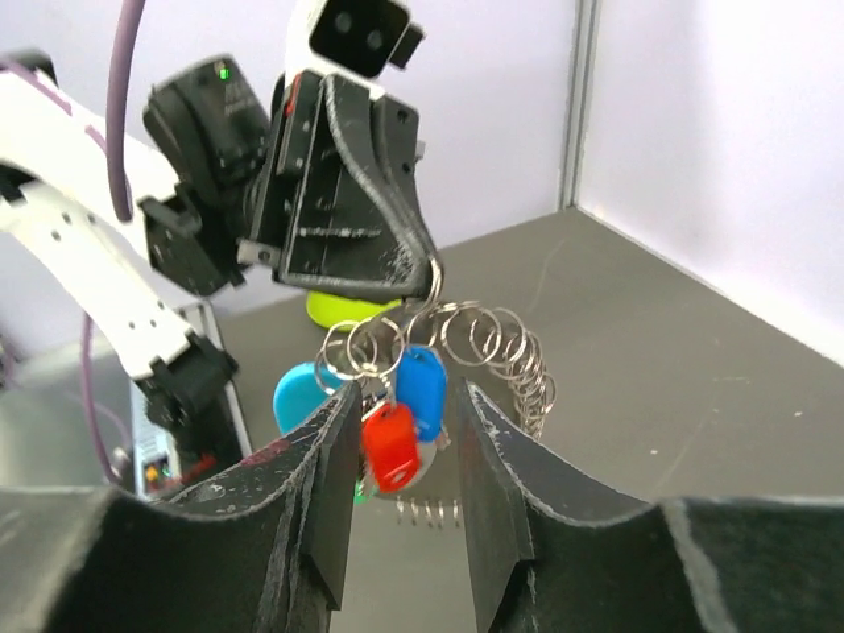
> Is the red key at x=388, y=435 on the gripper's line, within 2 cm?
no
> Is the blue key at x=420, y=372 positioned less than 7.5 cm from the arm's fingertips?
yes
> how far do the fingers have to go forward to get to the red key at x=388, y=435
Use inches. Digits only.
0.2
